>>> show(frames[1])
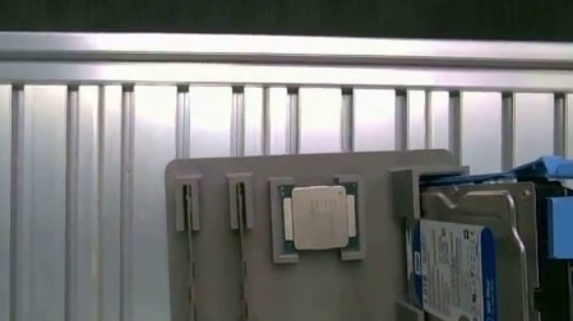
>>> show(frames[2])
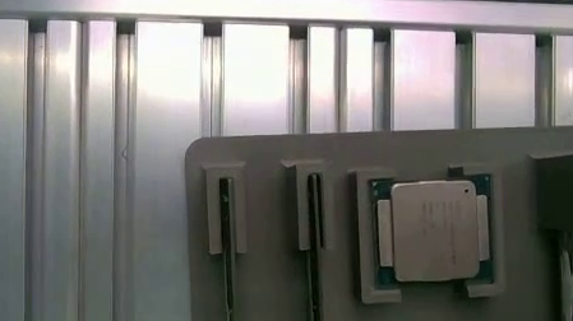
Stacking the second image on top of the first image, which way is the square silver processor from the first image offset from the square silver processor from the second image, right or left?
left
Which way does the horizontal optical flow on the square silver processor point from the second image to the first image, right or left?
left
